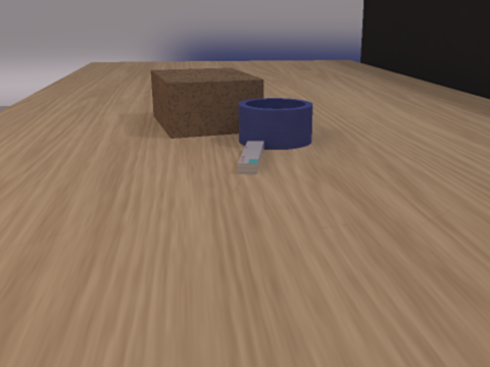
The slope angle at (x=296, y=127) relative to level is 90°.
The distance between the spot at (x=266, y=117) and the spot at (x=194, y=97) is 116 mm.
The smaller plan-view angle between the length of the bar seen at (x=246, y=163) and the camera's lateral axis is 84°.
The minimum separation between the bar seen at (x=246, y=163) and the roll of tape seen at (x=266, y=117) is 6 mm.
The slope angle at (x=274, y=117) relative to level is 90°.
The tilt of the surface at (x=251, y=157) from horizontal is 1°.
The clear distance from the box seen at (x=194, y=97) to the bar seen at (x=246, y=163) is 91 mm.
